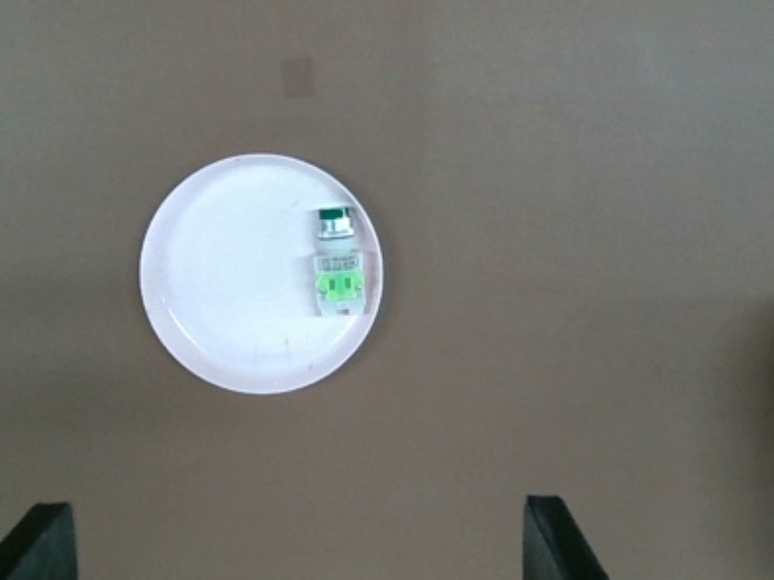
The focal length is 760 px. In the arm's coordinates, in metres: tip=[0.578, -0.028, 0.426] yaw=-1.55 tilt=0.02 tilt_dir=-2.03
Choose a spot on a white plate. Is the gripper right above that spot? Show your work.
White plate: at (232, 238)
Where the gripper would land: (328, 257)
Gap right in the image: about -0.075 m
Gap up in the image: about 0.014 m
Image right, in the arm's axes = (cos(yaw), sin(yaw)) = (cos(-1.55), sin(-1.55)) = (0.021, -1.000)
Image up, in the arm's axes = (-sin(yaw), cos(yaw)) = (1.000, 0.021)
Move = gap right * image right + gap up * image up = -0.075 * (0.021, -1.000) + 0.014 * (1.000, 0.021) = (0.012, 0.075) m
Target = tip + move = (0.578, -0.028) + (0.012, 0.075) = (0.590, 0.047) m
Length of the move = sqrt(0.012^2 + 0.075^2) = 0.076 m
Lined up (within 0.02 m)? 0.076 >= 0.02, so no
